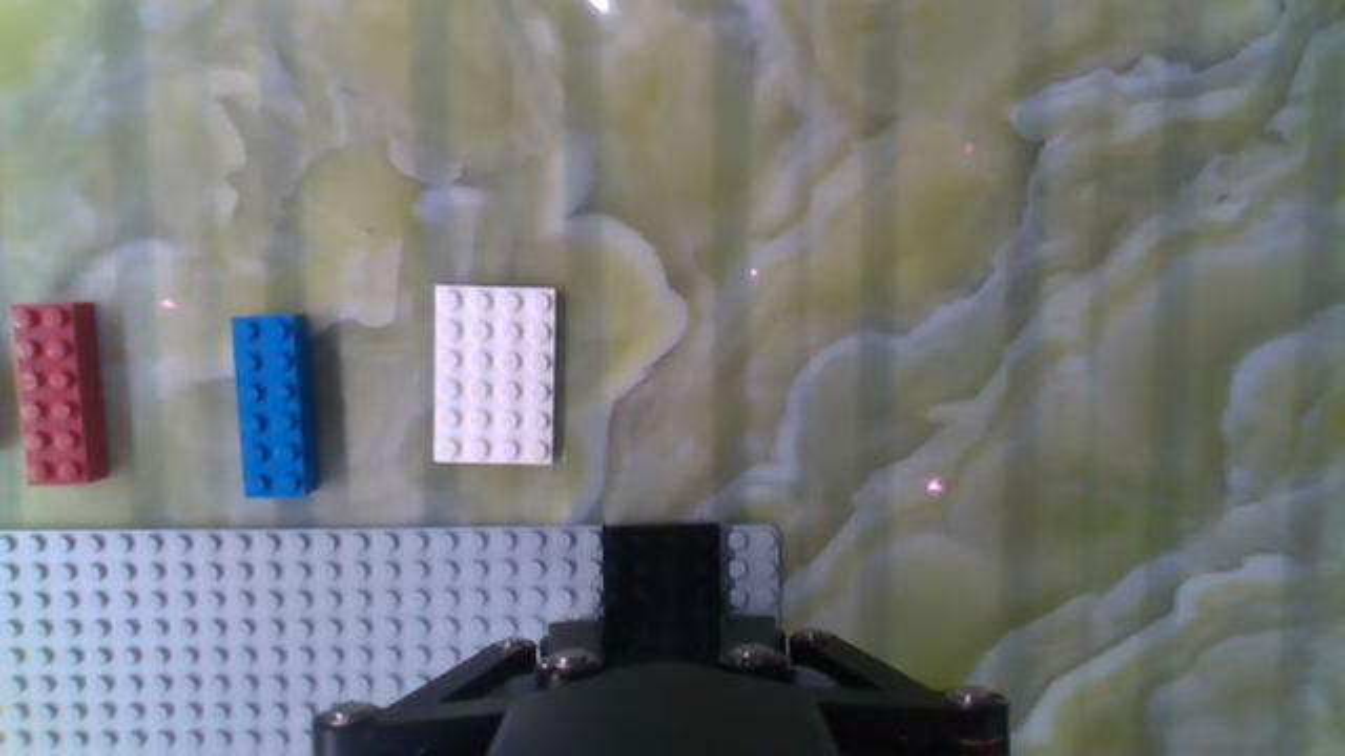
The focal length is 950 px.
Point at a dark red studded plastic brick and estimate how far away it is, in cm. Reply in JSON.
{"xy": [59, 393], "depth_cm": 24.7}
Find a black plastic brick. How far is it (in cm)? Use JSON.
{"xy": [663, 589], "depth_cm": 24.7}
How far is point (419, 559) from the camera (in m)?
0.260
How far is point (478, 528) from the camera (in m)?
0.260
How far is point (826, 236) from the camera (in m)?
0.255
